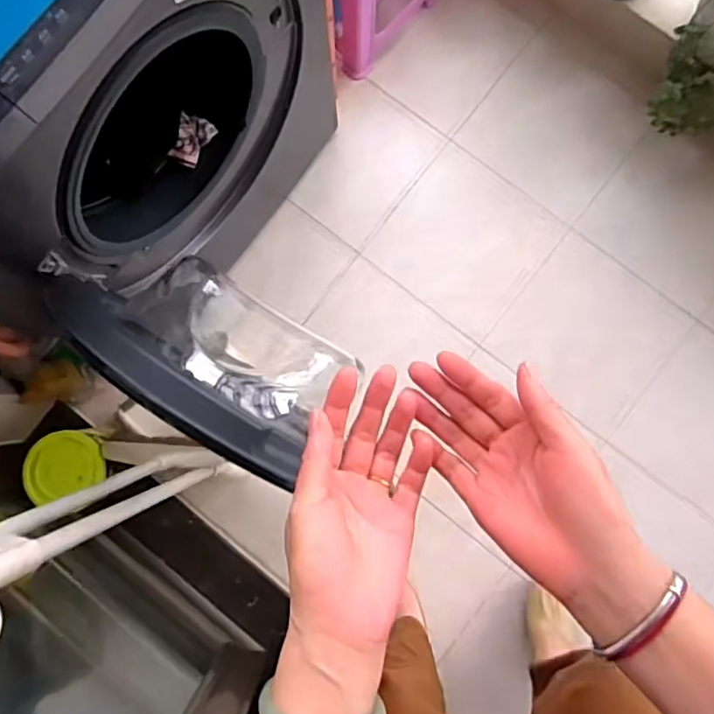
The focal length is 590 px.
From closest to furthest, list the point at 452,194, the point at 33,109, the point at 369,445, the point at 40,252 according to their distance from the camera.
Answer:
the point at 369,445
the point at 33,109
the point at 40,252
the point at 452,194

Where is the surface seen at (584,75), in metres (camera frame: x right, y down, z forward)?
(0.465, -0.582, 1.213)

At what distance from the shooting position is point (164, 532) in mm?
1110

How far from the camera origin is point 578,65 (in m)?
1.21

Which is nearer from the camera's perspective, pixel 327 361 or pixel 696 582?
pixel 327 361

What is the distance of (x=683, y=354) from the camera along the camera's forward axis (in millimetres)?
1140

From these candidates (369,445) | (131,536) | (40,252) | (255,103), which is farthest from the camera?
(131,536)

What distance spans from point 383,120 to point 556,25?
1.316 feet

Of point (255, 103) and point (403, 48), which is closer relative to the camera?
point (255, 103)

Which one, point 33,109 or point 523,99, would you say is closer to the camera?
point 33,109

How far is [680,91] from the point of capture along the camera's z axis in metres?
1.03

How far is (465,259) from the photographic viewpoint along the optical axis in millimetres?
1200

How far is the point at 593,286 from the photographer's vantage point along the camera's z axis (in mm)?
1147

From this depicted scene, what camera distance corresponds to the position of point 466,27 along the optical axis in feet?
4.04

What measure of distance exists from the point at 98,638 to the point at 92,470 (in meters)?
0.33

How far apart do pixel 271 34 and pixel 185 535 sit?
87.0 cm

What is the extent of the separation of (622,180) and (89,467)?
3.926 feet

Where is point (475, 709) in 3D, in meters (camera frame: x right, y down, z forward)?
(0.219, 0.657, 1.153)

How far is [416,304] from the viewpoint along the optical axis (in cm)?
115.8

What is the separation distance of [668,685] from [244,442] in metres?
0.34

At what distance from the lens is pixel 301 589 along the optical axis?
1.069ft

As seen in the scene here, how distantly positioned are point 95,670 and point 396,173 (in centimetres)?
108.2

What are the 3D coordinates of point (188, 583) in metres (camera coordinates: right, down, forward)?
(-0.320, 0.421, 1.121)
